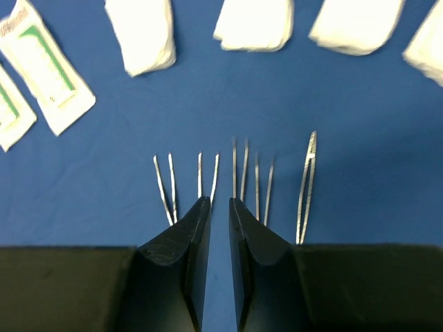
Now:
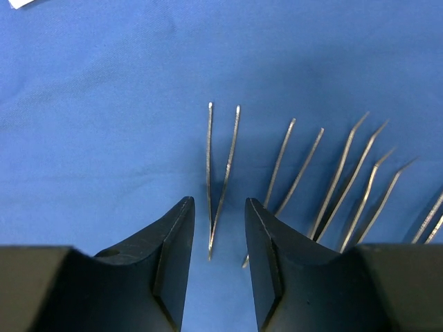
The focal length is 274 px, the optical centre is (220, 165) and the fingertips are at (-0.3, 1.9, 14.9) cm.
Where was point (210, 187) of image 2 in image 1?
[168, 205]
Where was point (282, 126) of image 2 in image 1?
[196, 158]
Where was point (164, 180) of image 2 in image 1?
[142, 207]
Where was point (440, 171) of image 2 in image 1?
[296, 161]
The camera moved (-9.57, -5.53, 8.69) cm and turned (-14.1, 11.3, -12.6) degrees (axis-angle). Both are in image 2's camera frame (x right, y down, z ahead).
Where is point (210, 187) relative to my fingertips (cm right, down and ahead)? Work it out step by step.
In image 1: (168, 205)
Lens distortion: small
Without the rotation = (168, 205) rotated by (14.1, -11.3, 12.6) degrees = (109, 119)
Shift in x = 109 - 210 = -101 px
Pixels from centre = 109 - 220 = -111 px
Depth = (focal length * move right - pixels from centre * move ahead) / shift = (274 * (-9.57) - (-111) * 8.69) / (-101) = (-2622.18 - (-964.59)) / (-101) = -1657.59 / (-101) = 16.4 cm
Right of the camera = (x - centre x) * depth / focal length = (210 - 220) * 16.4 / 274 = -0.6 cm
Down from the camera = (y - centre y) * depth / focal length = (187 - 165) * 16.4 / 274 = 1.3 cm
Offset = (right, down, depth) - fingertips = (-0.6, 1.3, 16.4) - (-0.3, 1.9, 14.9) = (-0.3, -0.6, 1.5) cm
Would the fingertips close on that exact spot? maybe
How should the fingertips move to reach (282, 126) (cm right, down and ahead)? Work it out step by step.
In image 1: (196, 158)
Lens distortion: small
Without the rotation = (196, 158) rotated by (14.1, -11.3, 12.6) degrees = (148, 76)
Shift in x = 148 - 282 = -134 px
Pixels from centre = 148 - 220 = -72 px
Depth = (focal length * move right - pixels from centre * move ahead) / shift = (274 * (-9.57) - (-72) * 8.69) / (-134) = (-2622.18 - (-625.68)) / (-134) = -1996.5 / (-134) = 14.9 cm
Right of the camera = (x - centre x) * depth / focal length = (282 - 220) * 14.9 / 274 = 3.4 cm
Down from the camera = (y - centre y) * depth / focal length = (126 - 165) * 14.9 / 274 = -2.1 cm
Offset = (right, down, depth) - fingertips = (3.4, -2.1, 14.9) - (-0.3, 1.9, 14.9) = (3.7, -4.0, 0.0) cm
Would the fingertips close on that exact spot? no
